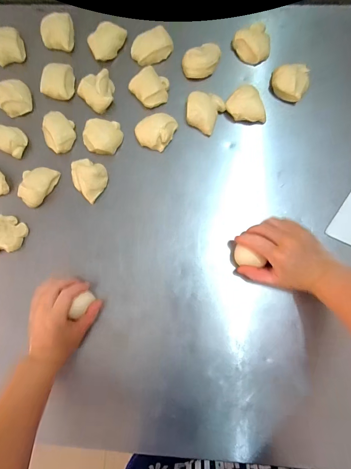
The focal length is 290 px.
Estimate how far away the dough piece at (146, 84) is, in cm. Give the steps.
Opposite edges: (137, 73), (165, 103)
True span ~ 7.3 cm
Span in pixels = sqrt((165 - 137)**2 + (103 - 73)**2) = 41 px
Distance from the camera = focal length * true span / span in pixels = 290 * 7.3 / 41 = 51.6 cm
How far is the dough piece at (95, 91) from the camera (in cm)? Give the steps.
Opposite edges: (82, 77), (110, 105)
True span ~ 7.0 cm
Span in pixels = sqrt((110 - 82)**2 + (105 - 77)**2) = 40 px
Distance from the camera = focal length * true span / span in pixels = 290 * 7.0 / 40 = 50.8 cm
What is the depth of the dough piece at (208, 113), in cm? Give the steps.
Opposite edges: (213, 94), (194, 128)
True span ~ 6.7 cm
Span in pixels = sqrt((213 - 194)**2 + (128 - 94)**2) = 39 px
Distance from the camera = focal length * true span / span in pixels = 290 * 6.7 / 39 = 49.8 cm
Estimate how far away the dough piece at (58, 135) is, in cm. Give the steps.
Opposite edges: (58, 111), (58, 154)
True span ~ 7.5 cm
Span in pixels = 154 - 111 = 43 px
Distance from the camera = focal length * true span / span in pixels = 290 * 7.5 / 43 = 50.6 cm
